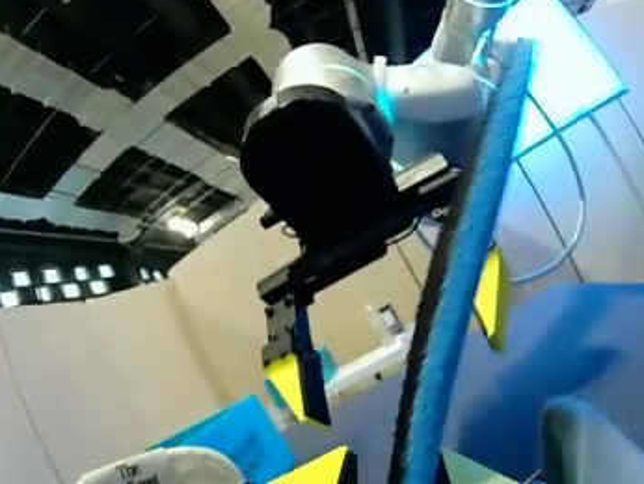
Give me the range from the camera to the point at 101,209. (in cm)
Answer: Around 609cm.
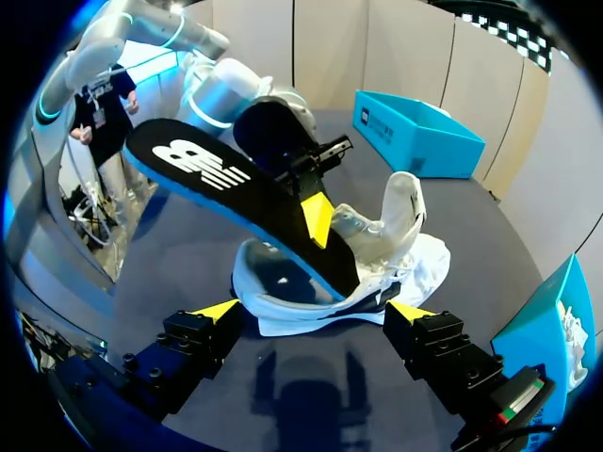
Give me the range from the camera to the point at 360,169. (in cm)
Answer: Around 45cm.
